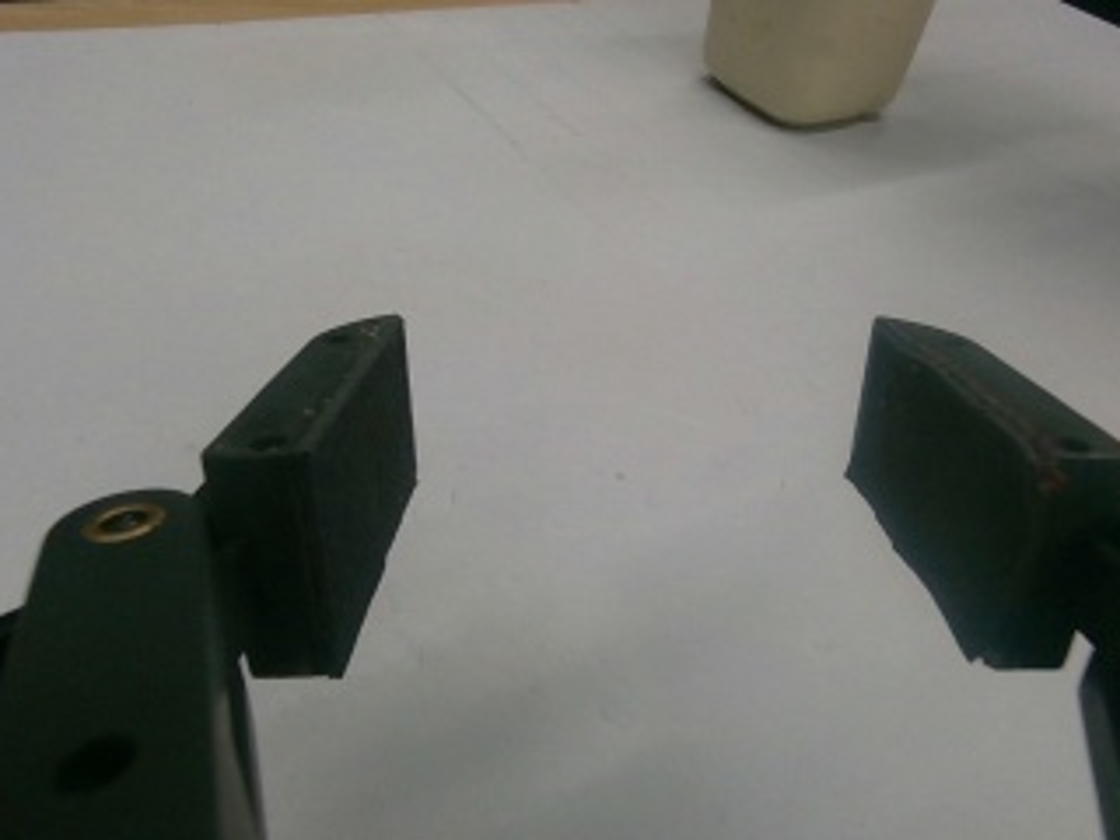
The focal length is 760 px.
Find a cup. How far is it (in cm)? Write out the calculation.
Position in the image: (817, 61)
Opposite edges: (705, 64), (908, 64)
Size in the image = 908 - 705 = 203 px
Real size ~ 9.6 cm
Depth = focal length * real size / size in the image = 760 * 9.6 / 203 = 35.9 cm
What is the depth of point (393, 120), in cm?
31.8
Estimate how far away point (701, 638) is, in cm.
16.8
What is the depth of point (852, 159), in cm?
34.9
